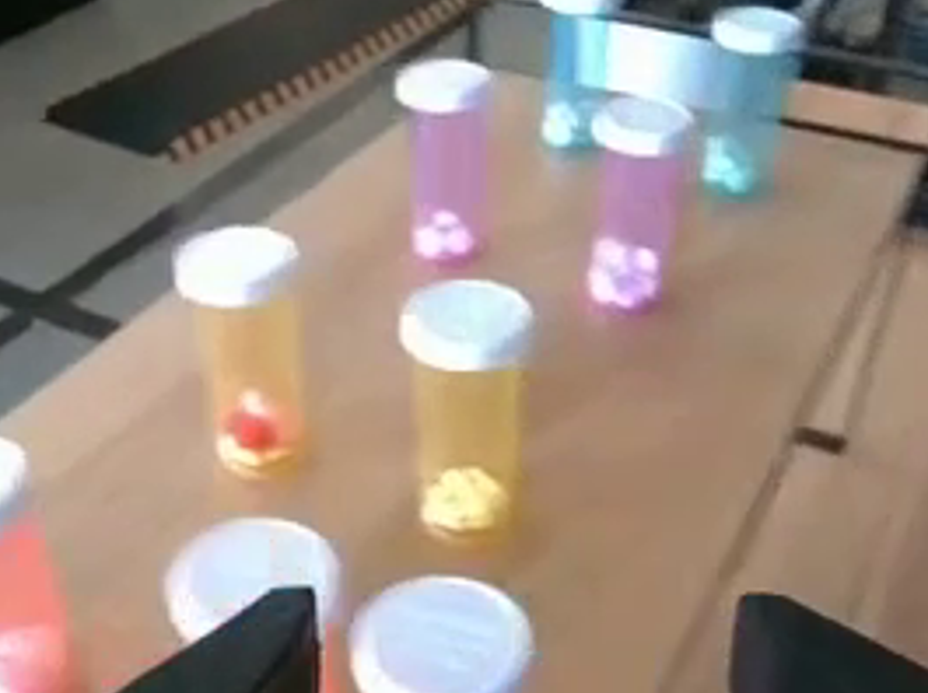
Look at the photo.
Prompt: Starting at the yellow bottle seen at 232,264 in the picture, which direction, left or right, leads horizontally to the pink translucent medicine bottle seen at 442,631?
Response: right

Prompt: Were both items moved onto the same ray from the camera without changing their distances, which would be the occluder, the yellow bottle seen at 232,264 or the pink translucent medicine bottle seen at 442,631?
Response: the pink translucent medicine bottle

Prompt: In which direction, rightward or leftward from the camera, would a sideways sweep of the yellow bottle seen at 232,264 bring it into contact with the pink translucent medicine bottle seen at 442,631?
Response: rightward

